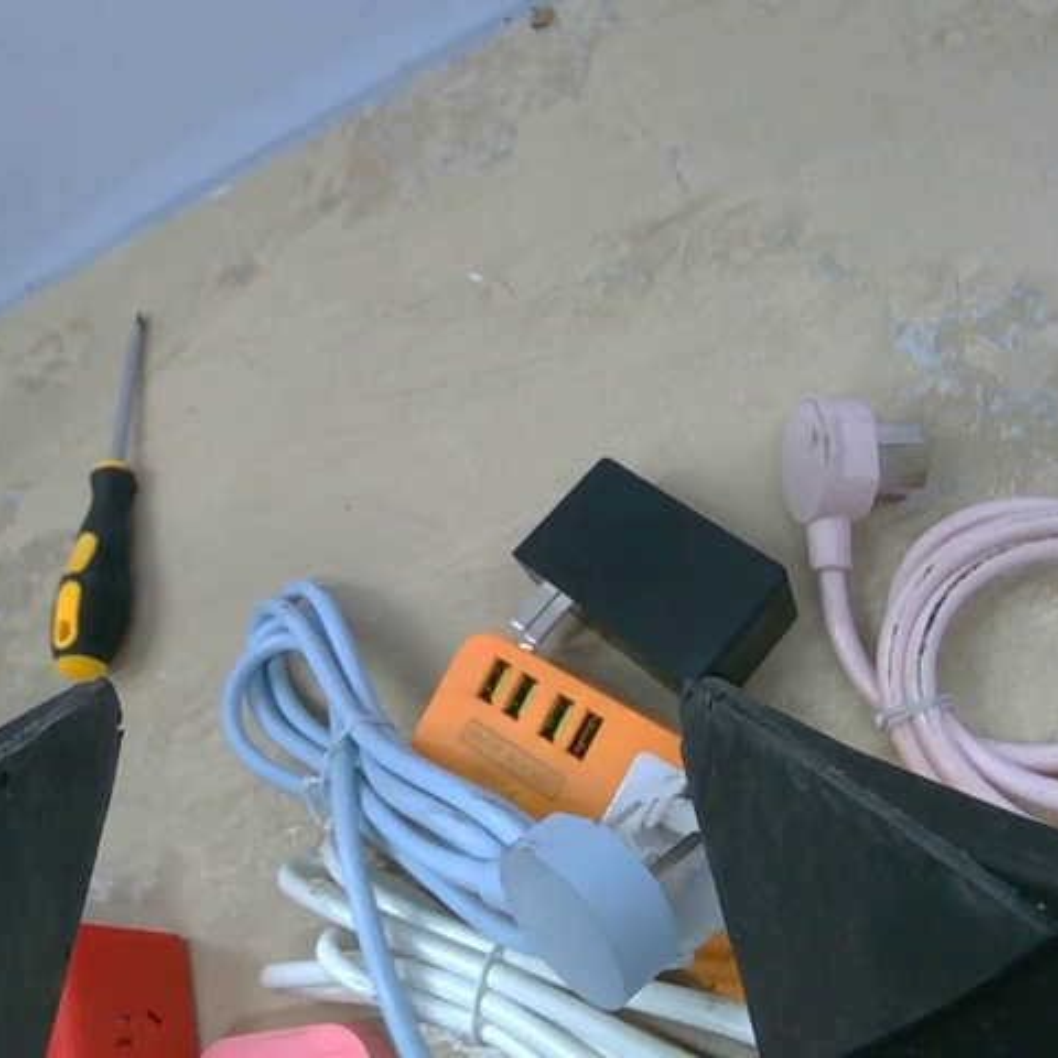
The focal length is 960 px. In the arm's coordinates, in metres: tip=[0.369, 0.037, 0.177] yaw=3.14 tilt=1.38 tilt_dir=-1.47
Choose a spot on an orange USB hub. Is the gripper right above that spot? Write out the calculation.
Orange USB hub: pixel (527, 732)
Going straight down, the gripper lands at: (586, 837)
Gap right in the image ≈ -0.024 m
Gap up in the image ≈ 0.038 m
Image right, in the arm's axes = (cos(yaw), sin(yaw)) = (cos(3.14), sin(3.14)) = (-1.000, 0.002)
Image up, in the arm's axes = (-sin(yaw), cos(yaw)) = (-0.002, -1.000)
Move = gap right × image right + gap up × image up = -0.024 × (-1.000, 0.002) + 0.038 × (-0.002, -1.000) = (0.024, -0.038) m
New position = tip + move = (0.369, 0.037) + (0.024, -0.038) = (0.393, -0.001) m
Distance to move = √(0.024² + (-0.038)²) = 0.045 m
Lined up (within 0.02 m)? 0.045 ≥ 0.02, so no
